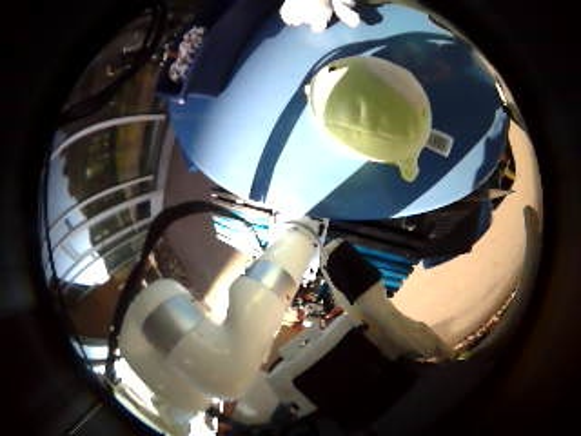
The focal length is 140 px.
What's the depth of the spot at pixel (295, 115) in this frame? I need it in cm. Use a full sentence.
Seen from the camera, the spot at pixel (295, 115) lies at a depth of 19.3 centimetres.
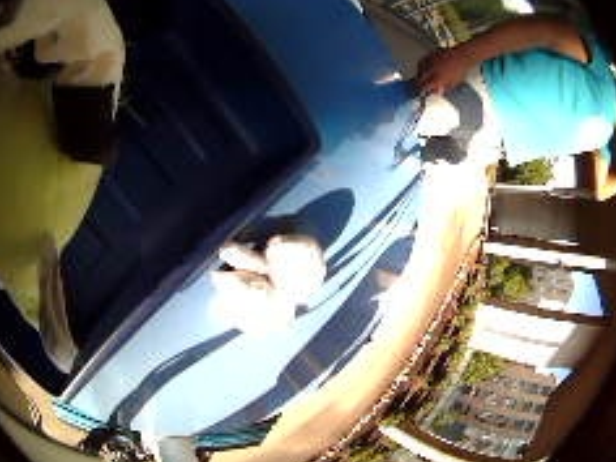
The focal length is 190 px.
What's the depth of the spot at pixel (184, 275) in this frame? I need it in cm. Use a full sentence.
Seen from the camera, the spot at pixel (184, 275) lies at a depth of 11.7 centimetres.
